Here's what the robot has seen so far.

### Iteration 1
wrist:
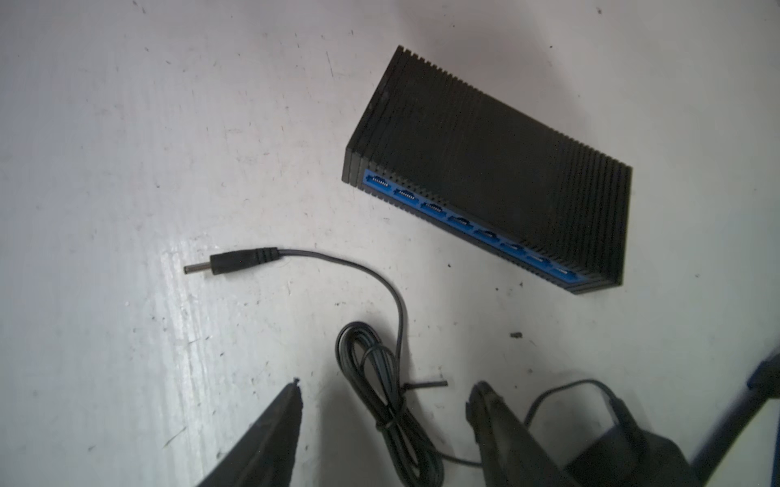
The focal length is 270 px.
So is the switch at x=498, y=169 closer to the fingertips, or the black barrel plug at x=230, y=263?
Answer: The black barrel plug

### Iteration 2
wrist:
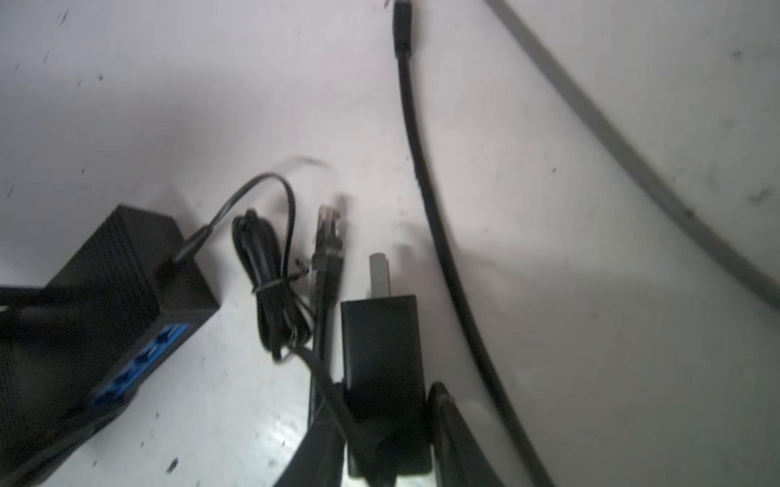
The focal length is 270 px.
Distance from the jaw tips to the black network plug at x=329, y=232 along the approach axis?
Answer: 5.5 centimetres

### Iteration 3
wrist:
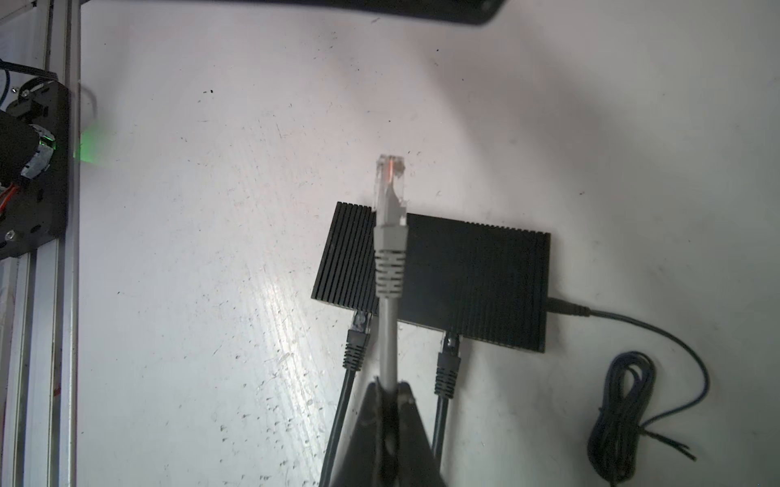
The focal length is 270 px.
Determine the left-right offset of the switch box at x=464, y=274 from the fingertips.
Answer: 4.8 centimetres to the right

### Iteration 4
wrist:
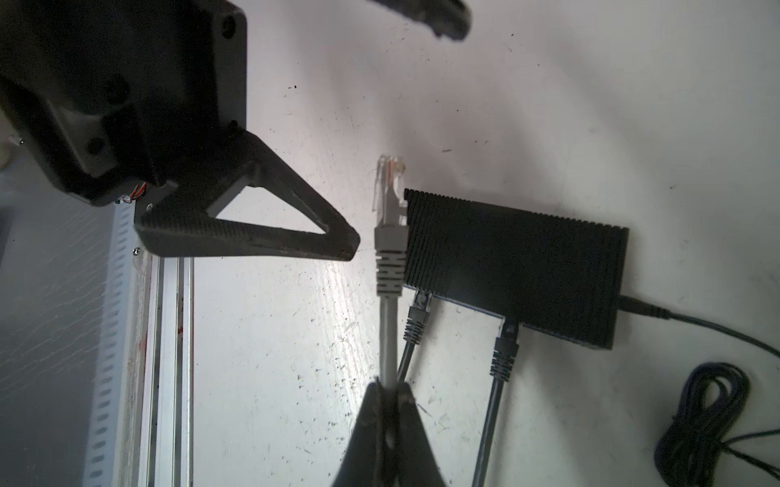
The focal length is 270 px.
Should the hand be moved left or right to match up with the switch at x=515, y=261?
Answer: Right
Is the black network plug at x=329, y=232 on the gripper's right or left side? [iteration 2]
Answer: Left
